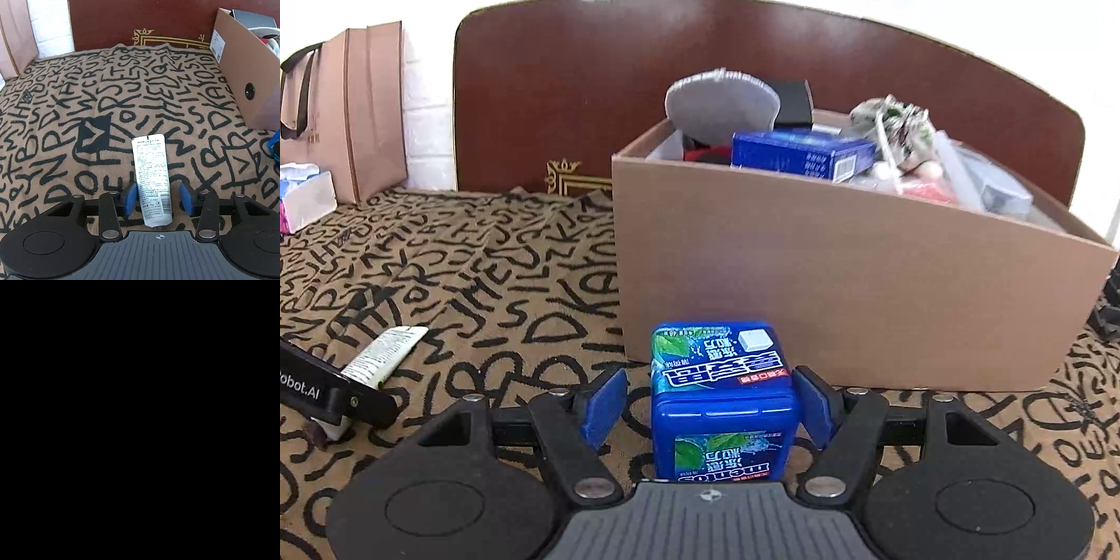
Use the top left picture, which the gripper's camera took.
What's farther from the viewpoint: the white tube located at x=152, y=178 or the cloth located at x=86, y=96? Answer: the cloth
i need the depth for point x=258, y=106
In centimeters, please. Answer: roughly 17.4cm
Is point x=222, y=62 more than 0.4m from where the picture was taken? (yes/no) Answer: no
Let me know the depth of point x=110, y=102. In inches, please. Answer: roughly 8.9in
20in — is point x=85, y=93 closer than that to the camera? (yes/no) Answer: yes
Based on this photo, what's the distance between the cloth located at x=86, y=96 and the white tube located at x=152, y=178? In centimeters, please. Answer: roughly 16.7cm
